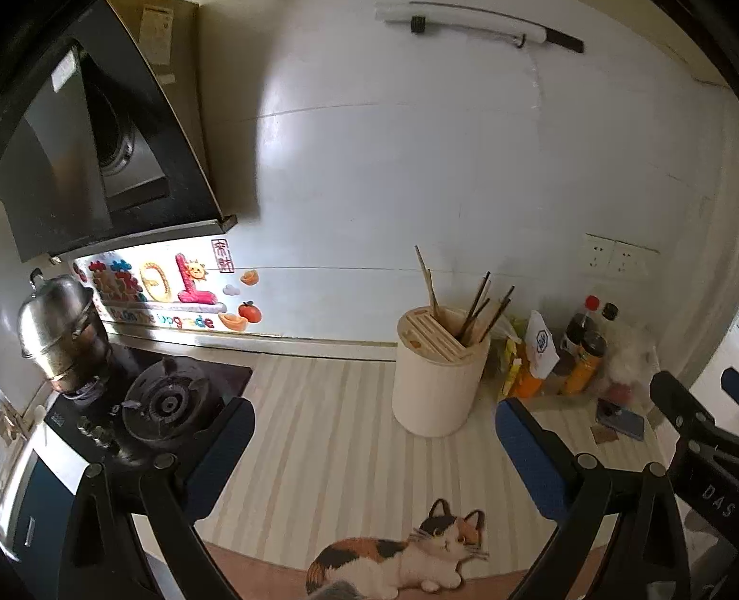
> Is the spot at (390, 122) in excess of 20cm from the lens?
yep
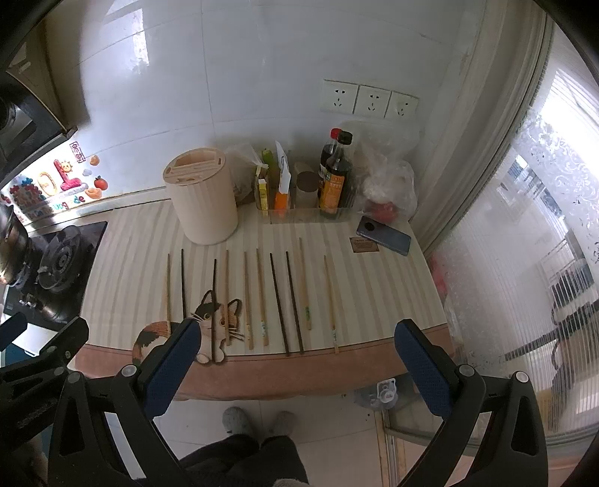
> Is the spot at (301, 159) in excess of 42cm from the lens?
yep
